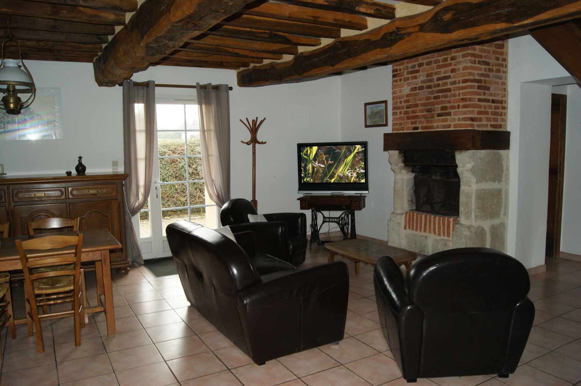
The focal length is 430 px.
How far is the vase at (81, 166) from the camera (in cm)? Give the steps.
Edge pixels: (78, 156), (84, 175)
Actual span ≈ 23.7 cm
Span in pixels = √((84 − 78)² + (175 − 156)²) = 20 px
Distance from the camera = focal length × actual span ÷ span in pixels = 430 × 23.7 ÷ 20 = 509.6 cm
